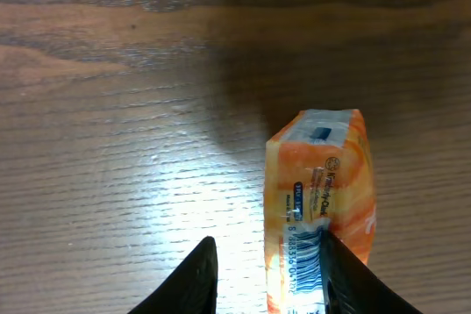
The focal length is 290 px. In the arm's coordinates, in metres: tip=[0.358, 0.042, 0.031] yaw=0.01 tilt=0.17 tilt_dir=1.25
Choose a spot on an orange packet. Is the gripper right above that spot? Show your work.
Orange packet: pixel (320, 191)
Where the gripper would land: (261, 259)
Error right in the picture ≈ 0.018 m
Error up in the picture ≈ 0.026 m
Picture right, in the arm's axes = (cos(yaw), sin(yaw)) = (cos(0.01), sin(0.01)) = (1.000, 0.010)
Picture up, in the arm's axes = (-sin(yaw), cos(yaw)) = (-0.010, 1.000)
Move = error right × picture right + error up × picture up = 0.018 × (1.000, 0.010) + 0.026 × (-0.010, 1.000) = (0.018, 0.026) m
Goal = tip + move = (0.358, 0.042) + (0.018, 0.026) = (0.376, 0.068) m
Distance to move = √(0.018² + 0.026²) = 0.032 m
Lined up (within 0.02 m)? 0.032 ≥ 0.02, so no
